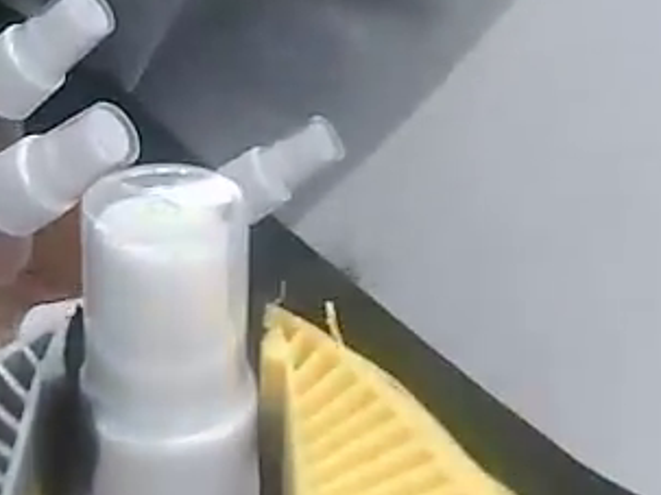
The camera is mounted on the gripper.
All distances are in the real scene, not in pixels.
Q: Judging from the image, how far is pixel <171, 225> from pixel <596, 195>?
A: Somewhere around 96.7 centimetres.
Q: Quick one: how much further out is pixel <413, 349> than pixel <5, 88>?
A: Roughly 40.0 centimetres.
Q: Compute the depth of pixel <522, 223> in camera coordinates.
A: I'd say 106.9 centimetres.
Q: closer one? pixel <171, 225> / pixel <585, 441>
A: The nearer one is pixel <171, 225>.
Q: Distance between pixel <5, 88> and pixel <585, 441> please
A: ~80.3 centimetres
